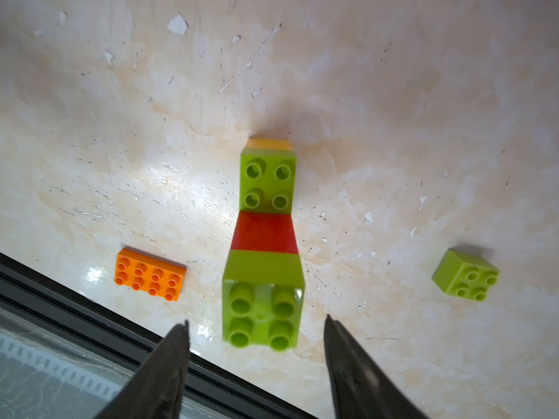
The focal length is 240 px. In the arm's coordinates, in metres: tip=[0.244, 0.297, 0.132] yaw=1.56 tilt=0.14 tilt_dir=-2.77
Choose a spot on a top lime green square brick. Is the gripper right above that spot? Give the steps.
Top lime green square brick: pixel (263, 312)
Where the gripper would land: (257, 336)
Offset right in the picture ≈ 0.002 m
Offset up in the picture ≈ 0.012 m
Picture right, in the arm's axes = (cos(yaw), sin(yaw)) = (cos(1.56), sin(1.56)) = (0.011, 1.000)
Picture up, in the arm's axes = (-sin(yaw), cos(yaw)) = (-1.000, 0.011)
Move = offset right × picture right + offset up × picture up = 0.002 × (0.011, 1.000) + 0.012 × (-1.000, 0.011) = (-0.012, 0.002) m
Target = tip + move = (0.244, 0.297) + (-0.012, 0.002) = (0.232, 0.299) m
Distance to move = √((-0.012)² + 0.002²) = 0.012 m
Lined up (within 0.02 m)? 0.012 < 0.02, so yes
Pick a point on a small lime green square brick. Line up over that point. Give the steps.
Small lime green square brick: pixel (465, 275)
Where the gripper would land: (257, 336)
Offset right in the picture ≈ 0.164 m
Offset up in the picture ≈ -0.035 m, after correcting for the viewing angle (in raw pixels, the point is above the landing spot)
Picture right, in the arm's axes = (cos(yaw), sin(yaw)) = (cos(1.56), sin(1.56)) = (0.011, 1.000)
Picture up, in the arm's axes = (-sin(yaw), cos(yaw)) = (-1.000, 0.011)
Move = offset right × picture right + offset up × picture up = 0.164 × (0.011, 1.000) + (-0.035) × (-1.000, 0.011) = (0.037, 0.164) m
Target = tip + move = (0.244, 0.297) + (0.037, 0.164) = (0.281, 0.461) m
Distance to move = √(0.037² + 0.164²) = 0.168 m
Lined up before moving (within 0.02 m)? 0.168 ≥ 0.02, so no
